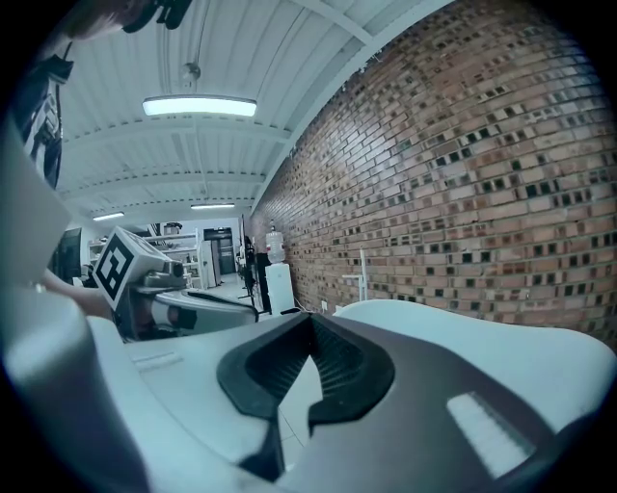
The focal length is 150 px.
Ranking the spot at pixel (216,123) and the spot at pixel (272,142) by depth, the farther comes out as the spot at pixel (272,142).
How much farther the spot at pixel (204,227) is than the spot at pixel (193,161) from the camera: 175 centimeters.
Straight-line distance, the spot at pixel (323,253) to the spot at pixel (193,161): 292 centimeters.
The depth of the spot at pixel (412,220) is 71 centimeters.
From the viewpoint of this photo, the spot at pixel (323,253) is 145 centimeters away.
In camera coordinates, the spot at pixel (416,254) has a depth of 71 centimeters.
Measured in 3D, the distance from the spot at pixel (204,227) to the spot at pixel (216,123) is 330 centimeters.
